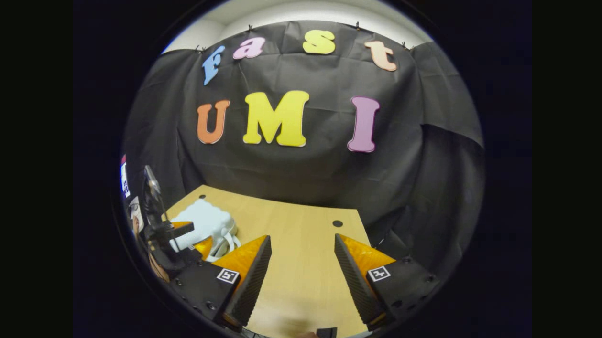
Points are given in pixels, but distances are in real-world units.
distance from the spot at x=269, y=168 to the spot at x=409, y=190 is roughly 91.5cm
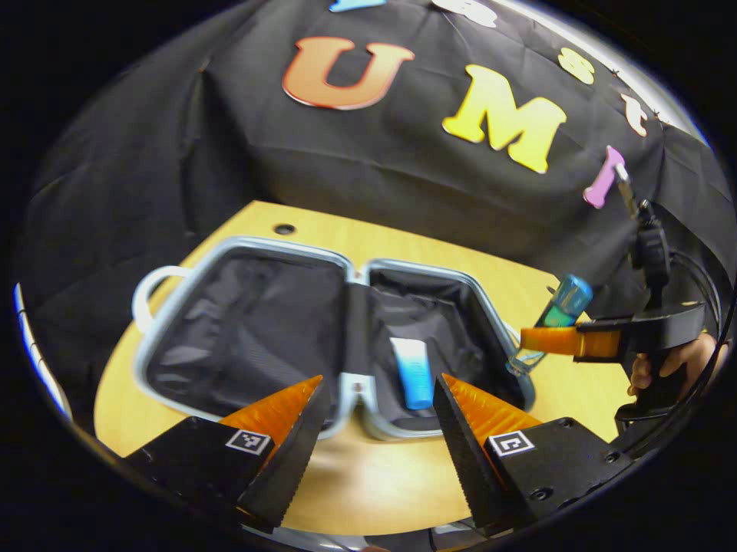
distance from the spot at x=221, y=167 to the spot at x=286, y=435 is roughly 74.1cm
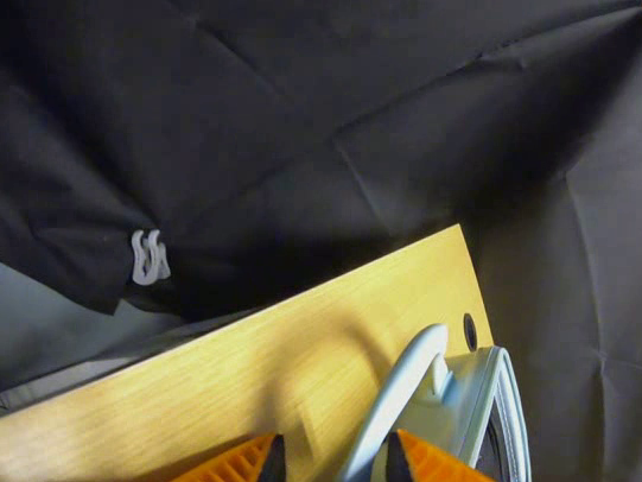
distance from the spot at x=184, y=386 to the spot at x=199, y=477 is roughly 3.6cm
